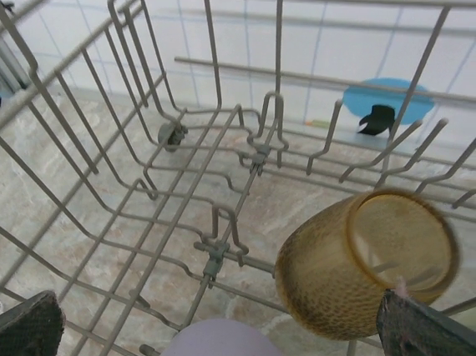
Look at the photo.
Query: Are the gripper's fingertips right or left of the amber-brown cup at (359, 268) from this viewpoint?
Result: left
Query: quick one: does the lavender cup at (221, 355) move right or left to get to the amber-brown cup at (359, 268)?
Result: right
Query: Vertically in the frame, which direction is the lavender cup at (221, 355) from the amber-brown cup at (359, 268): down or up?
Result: down
